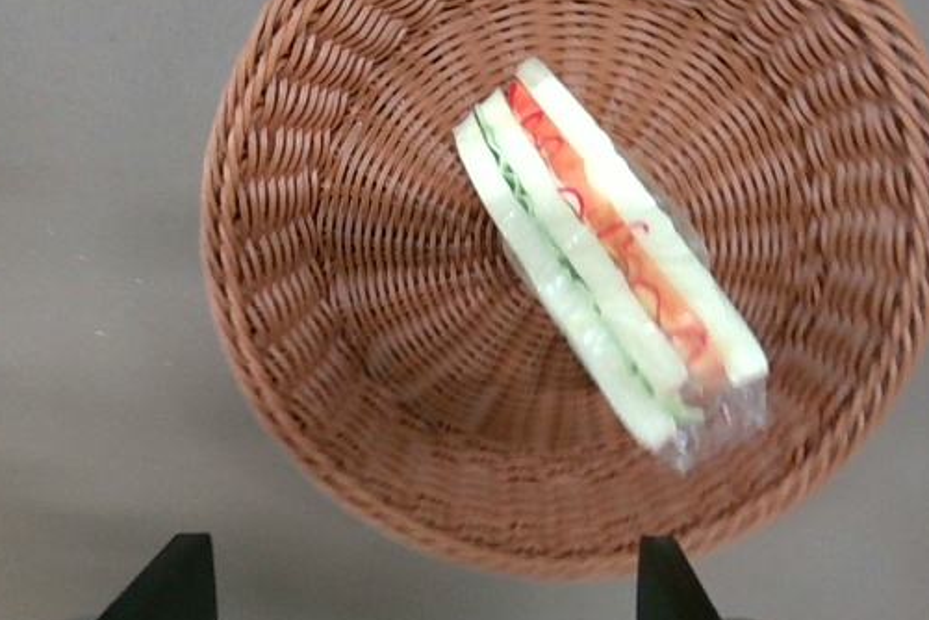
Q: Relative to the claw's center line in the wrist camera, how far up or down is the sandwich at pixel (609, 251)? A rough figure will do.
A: Up 60 mm.
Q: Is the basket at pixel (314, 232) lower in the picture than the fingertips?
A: No.
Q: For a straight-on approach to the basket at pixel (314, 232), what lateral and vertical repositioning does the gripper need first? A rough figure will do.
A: Left 64 mm and up 62 mm.
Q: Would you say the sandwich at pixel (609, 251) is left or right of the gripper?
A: Right.
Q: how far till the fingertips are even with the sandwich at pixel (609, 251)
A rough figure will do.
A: Approximately 86 mm.
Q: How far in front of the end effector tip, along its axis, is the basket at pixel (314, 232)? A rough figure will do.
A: Approximately 173 mm.
